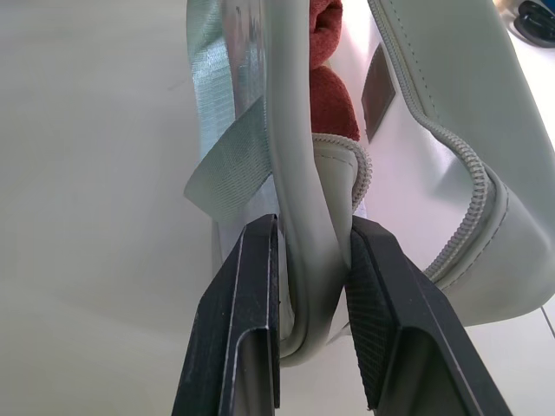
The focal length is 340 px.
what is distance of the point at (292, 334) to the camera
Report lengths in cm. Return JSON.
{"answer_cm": 8}
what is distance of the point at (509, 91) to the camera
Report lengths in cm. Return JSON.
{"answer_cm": 11}
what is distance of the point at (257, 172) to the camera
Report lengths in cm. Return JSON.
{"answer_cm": 11}
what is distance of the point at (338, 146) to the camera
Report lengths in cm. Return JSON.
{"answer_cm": 9}
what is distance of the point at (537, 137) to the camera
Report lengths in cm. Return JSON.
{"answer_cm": 10}
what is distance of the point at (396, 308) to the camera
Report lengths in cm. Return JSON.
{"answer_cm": 6}
